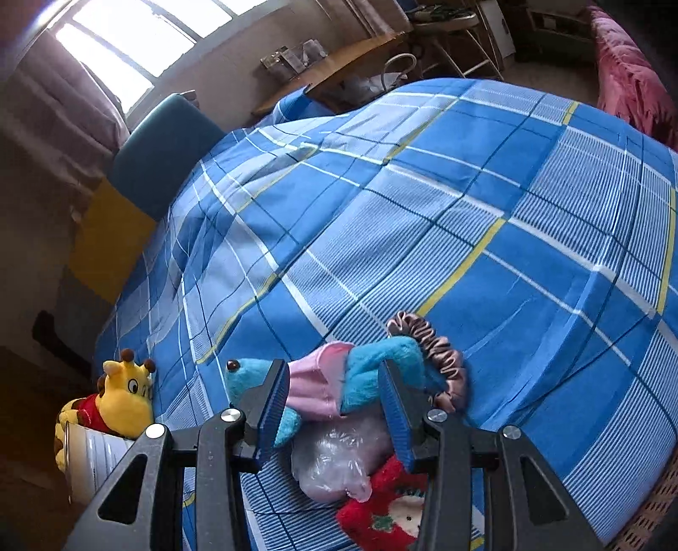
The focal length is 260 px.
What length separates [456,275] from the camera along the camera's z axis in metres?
0.18

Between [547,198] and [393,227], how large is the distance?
0.15 meters

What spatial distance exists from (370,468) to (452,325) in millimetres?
106

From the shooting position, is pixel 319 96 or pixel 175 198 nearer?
pixel 319 96

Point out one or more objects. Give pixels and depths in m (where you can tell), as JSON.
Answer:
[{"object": "brown scrunchie", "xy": [440, 352], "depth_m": 0.148}, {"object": "blue checked bedspread", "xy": [466, 211], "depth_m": 0.190}, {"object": "pink skirt", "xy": [317, 385], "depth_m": 0.137}, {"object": "clear plastic bag", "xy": [334, 462]}, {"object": "red plush", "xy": [381, 517], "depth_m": 0.103}, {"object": "yellow giraffe plush", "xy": [118, 399]}]

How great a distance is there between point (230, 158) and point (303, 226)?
37.2 cm

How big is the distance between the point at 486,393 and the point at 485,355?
25 millimetres

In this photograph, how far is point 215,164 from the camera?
51.6cm

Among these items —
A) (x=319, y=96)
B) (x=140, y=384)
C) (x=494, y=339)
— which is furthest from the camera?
(x=319, y=96)

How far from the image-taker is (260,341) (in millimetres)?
258

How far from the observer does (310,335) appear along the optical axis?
0.23 meters

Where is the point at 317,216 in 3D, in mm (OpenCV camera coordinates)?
(-18, -93, 292)

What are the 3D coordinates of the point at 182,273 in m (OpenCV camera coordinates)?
(-0.296, -0.046, 0.451)

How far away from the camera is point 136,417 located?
0.911 ft

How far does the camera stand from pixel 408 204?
22.6cm

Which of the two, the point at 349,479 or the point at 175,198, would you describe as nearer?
the point at 349,479

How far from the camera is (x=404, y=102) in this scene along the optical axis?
0.31 m

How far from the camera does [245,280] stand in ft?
1.04
